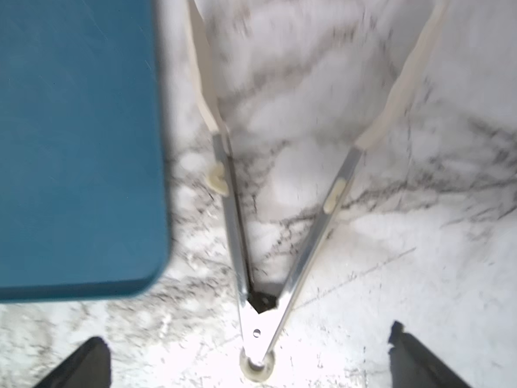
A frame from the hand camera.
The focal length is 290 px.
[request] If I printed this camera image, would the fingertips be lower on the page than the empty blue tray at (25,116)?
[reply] Yes.
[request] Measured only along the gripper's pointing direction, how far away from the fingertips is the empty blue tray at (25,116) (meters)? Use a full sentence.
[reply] To be level with the empty blue tray at (25,116), the gripper must still advance 0.188m.
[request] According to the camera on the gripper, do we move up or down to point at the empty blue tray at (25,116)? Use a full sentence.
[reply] As shown by the wrist cam, the gripper reaches the empty blue tray at (25,116) in aim by moving up.
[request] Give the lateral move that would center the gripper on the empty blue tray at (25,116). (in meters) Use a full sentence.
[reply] Laterally, the empty blue tray at (25,116) lies away from the gripper tips by 0.197m to the left.
